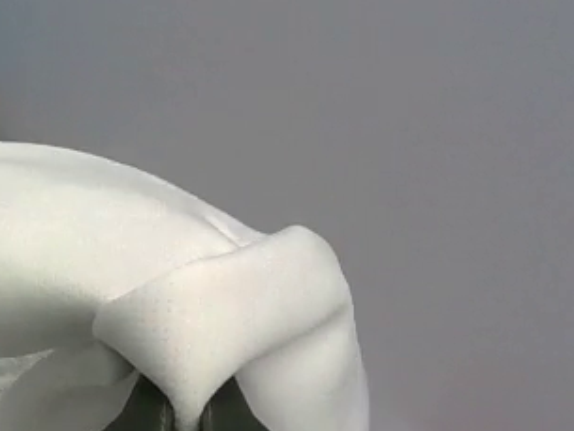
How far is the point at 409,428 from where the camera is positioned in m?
0.623

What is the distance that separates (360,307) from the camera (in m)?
0.597

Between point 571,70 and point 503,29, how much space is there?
0.044 meters

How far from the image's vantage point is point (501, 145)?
1.556 ft

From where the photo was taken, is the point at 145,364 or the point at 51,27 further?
the point at 51,27

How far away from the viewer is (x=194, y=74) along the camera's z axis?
1.949ft

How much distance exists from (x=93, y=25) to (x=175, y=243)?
1.796ft

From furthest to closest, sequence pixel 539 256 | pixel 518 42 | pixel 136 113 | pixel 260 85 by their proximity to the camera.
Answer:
1. pixel 136 113
2. pixel 260 85
3. pixel 539 256
4. pixel 518 42

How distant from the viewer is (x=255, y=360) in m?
0.134

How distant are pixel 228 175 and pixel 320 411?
47.8cm

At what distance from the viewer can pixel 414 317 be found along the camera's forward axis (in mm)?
570

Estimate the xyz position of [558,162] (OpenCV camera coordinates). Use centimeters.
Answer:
(15.7, -3.0, 45.8)

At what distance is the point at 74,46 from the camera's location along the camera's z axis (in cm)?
66.5

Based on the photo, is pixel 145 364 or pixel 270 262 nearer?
pixel 145 364

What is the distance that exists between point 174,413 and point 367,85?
423 mm

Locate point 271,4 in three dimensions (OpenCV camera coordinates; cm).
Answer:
(-1.2, -14.5, 52.7)

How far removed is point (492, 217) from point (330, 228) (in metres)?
0.130

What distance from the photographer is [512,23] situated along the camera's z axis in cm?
44.1

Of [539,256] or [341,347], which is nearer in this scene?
[341,347]

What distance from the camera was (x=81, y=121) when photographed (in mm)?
706

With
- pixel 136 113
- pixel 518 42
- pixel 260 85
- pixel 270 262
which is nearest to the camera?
pixel 270 262

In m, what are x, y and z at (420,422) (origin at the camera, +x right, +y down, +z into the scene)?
(0.109, 0.171, 0.613)

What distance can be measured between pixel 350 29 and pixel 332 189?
12.0cm
